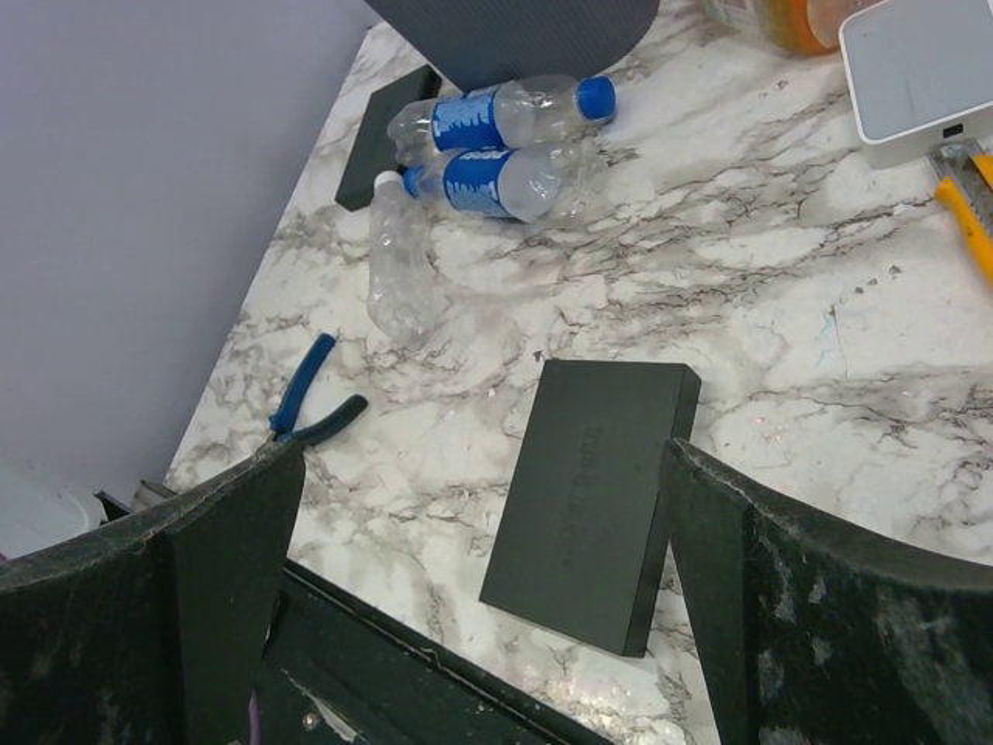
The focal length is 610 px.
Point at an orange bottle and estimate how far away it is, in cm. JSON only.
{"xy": [801, 27], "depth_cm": 36.9}
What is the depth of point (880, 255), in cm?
32.0
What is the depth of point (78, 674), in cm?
7.2
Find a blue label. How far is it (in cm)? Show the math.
Location: (470, 171)
Edges: (475, 212), (478, 153)
Size in the image = √((478 - 475)² + (212 - 153)²) = 59 px
Physical size ≈ 4.6 cm
Distance = focal length × physical size / size in the image = 610 × 4.6 / 59 = 47.6 cm
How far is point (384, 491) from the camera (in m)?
0.490
